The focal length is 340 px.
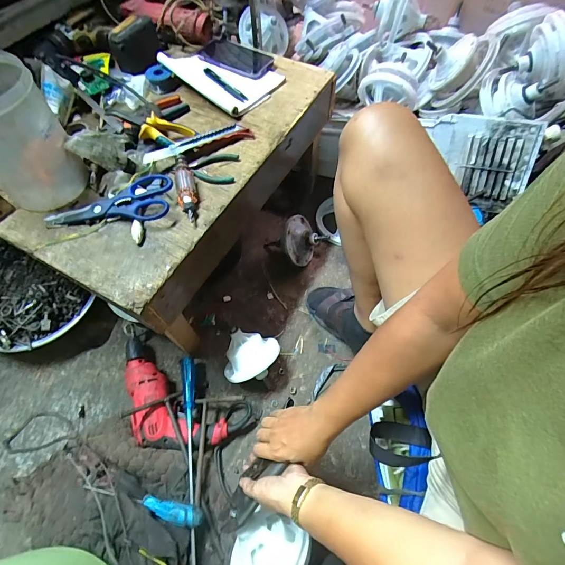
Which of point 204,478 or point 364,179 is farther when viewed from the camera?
point 204,478

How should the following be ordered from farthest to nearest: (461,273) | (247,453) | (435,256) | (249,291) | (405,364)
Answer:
1. (249,291)
2. (247,453)
3. (435,256)
4. (405,364)
5. (461,273)

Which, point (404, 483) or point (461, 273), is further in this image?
point (404, 483)

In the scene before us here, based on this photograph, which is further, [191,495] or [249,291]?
[249,291]

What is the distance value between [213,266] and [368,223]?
11.31 inches

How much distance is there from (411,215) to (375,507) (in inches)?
13.31

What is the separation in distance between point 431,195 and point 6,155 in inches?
22.54

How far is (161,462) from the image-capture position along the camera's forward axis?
629mm

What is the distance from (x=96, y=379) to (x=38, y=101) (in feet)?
1.806

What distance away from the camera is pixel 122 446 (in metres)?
0.624

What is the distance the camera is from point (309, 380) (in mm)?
748

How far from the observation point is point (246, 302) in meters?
0.844

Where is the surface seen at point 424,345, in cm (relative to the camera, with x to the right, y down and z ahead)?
(15.0, 6.6, 36.0)

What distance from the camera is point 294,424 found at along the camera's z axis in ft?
1.646

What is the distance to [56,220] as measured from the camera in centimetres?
53.9

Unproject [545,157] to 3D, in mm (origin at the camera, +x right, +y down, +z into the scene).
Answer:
(556, -265, 720)

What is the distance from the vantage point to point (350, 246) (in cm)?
55.0

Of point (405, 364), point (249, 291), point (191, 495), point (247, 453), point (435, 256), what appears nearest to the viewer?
point (405, 364)

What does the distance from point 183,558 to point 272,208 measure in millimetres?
842

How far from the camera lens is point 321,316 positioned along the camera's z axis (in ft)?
2.560

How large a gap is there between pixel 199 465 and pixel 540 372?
0.602m

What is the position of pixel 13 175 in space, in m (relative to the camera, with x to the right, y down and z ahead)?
(-0.390, -0.155, 0.495)

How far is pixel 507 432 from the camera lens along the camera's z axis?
0.771 feet
